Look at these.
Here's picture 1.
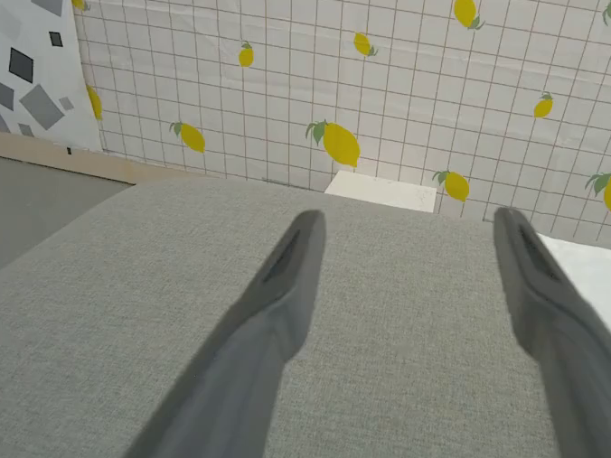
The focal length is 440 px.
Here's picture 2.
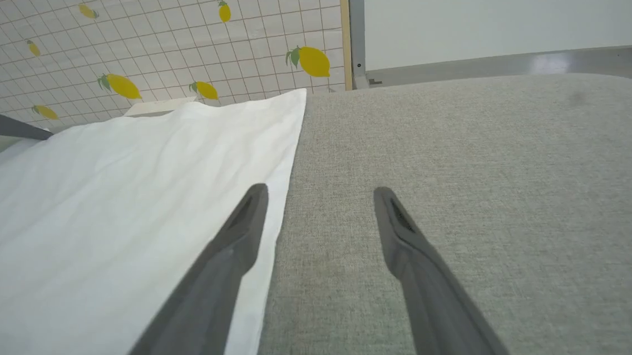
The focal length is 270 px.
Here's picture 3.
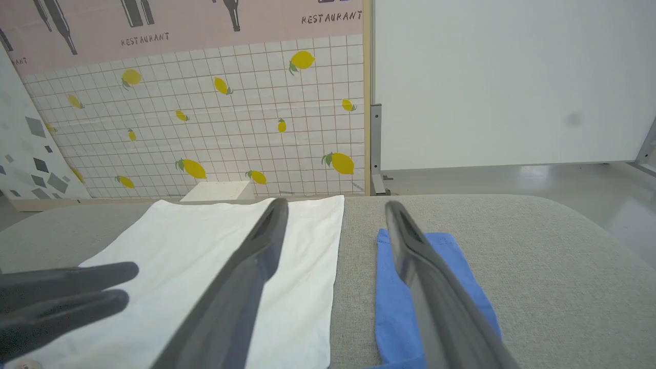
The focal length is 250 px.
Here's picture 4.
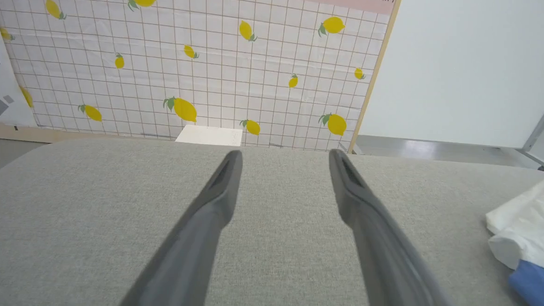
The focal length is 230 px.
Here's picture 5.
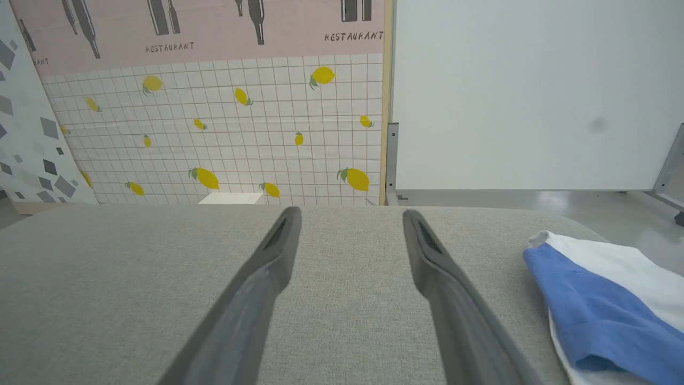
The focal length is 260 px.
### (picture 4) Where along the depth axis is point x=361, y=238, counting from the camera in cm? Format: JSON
{"value_cm": 8.4}

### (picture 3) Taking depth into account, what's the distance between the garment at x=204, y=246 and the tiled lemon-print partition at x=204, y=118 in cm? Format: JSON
{"value_cm": 69.9}

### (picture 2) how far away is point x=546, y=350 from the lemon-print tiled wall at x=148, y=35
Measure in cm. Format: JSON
{"value_cm": 92.8}

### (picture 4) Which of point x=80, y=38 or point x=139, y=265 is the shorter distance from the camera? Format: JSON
{"value": "point x=139, y=265"}

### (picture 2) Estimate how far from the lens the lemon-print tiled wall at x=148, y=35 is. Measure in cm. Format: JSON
{"value_cm": 70.8}

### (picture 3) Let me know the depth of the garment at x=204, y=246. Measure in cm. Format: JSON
{"value_cm": 34.8}

